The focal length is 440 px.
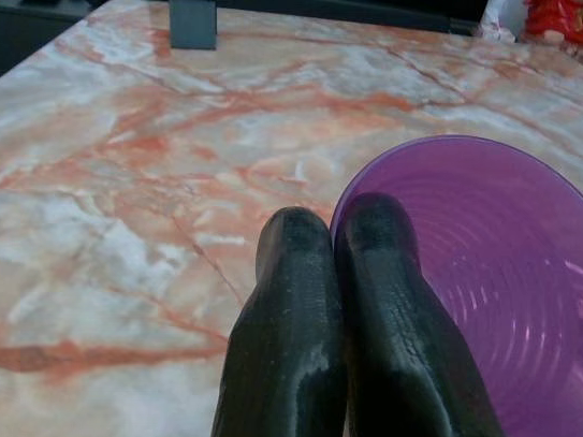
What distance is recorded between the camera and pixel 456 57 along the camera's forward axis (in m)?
0.710

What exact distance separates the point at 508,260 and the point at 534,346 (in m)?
0.026

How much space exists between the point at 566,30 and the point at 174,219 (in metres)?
1.380

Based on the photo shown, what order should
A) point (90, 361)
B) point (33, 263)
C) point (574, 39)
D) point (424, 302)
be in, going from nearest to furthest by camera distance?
point (424, 302) → point (90, 361) → point (33, 263) → point (574, 39)

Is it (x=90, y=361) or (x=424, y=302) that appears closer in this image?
(x=424, y=302)

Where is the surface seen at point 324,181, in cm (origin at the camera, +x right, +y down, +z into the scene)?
(3.0, -3.2, 38.8)

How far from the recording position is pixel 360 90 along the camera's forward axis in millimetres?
555

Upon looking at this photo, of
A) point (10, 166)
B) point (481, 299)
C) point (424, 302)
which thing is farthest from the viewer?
point (10, 166)

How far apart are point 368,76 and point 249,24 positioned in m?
0.265

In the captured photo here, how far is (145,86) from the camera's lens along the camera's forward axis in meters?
0.507

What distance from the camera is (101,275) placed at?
283 mm

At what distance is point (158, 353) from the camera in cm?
24.5

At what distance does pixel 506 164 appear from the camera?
12.1cm

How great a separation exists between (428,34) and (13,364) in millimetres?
818

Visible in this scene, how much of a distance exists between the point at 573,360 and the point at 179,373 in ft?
0.620

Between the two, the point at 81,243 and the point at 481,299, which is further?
the point at 81,243

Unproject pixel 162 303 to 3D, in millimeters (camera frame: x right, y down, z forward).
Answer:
(-79, 52, 271)

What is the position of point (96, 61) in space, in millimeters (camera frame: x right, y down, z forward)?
(-248, -199, 550)

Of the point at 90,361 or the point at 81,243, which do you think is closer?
the point at 90,361

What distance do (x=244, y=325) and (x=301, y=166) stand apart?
0.339m

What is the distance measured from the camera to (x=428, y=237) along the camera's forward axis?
5.56 inches

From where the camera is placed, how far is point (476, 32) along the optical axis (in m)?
1.345

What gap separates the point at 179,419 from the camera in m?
0.220
